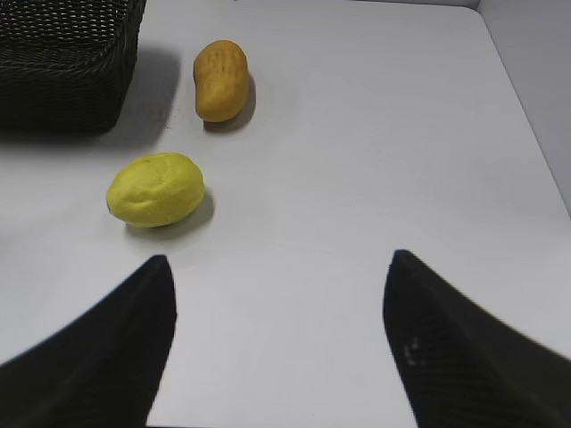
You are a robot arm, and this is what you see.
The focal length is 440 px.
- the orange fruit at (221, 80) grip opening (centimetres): 6.2
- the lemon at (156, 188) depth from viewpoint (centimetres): 36.5
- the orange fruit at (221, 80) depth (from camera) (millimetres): 468
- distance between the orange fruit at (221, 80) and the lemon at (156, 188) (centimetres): 16.1
